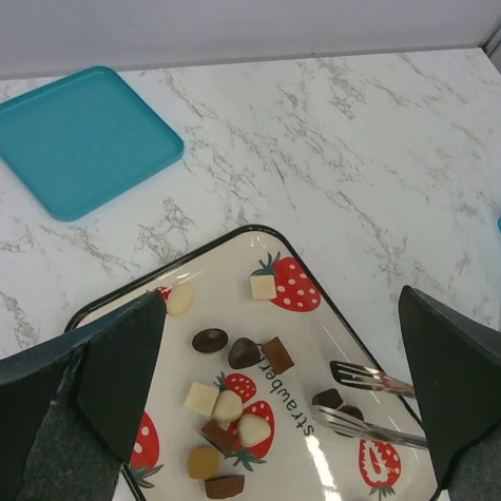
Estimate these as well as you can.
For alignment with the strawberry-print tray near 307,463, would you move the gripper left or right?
right
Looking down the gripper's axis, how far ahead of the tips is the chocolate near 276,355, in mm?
109mm
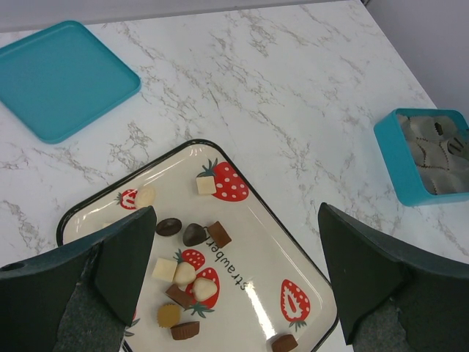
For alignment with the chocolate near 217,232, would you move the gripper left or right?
left
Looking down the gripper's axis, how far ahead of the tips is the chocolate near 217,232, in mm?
122mm
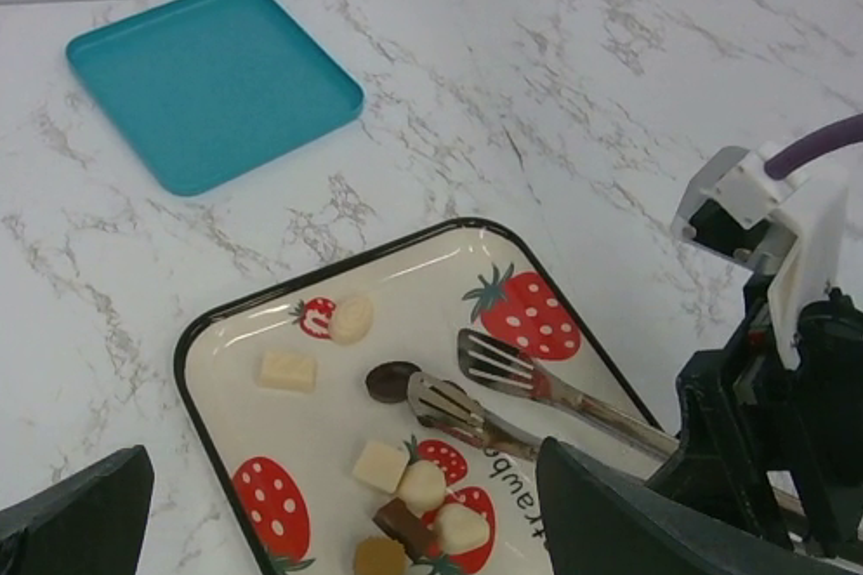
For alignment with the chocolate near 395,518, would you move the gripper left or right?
right
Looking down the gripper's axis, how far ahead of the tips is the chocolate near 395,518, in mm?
105mm
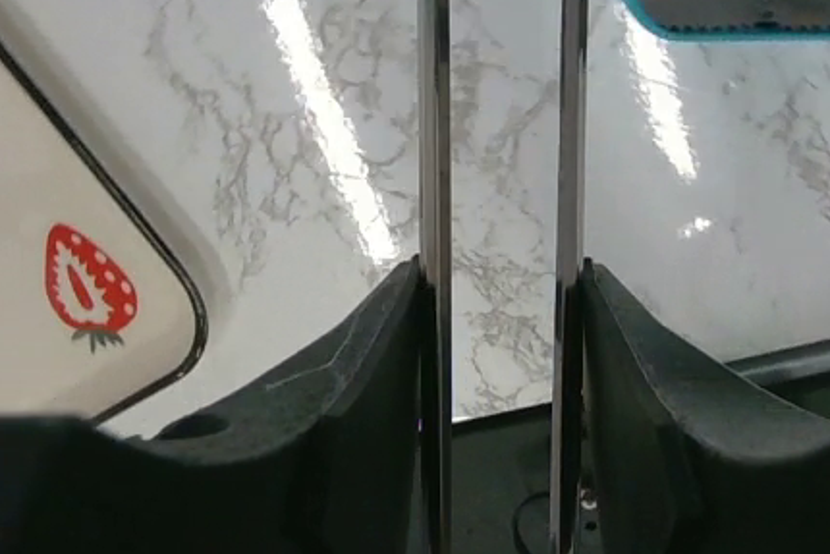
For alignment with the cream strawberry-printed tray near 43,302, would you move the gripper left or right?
left
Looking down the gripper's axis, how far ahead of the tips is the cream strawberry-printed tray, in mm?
114mm
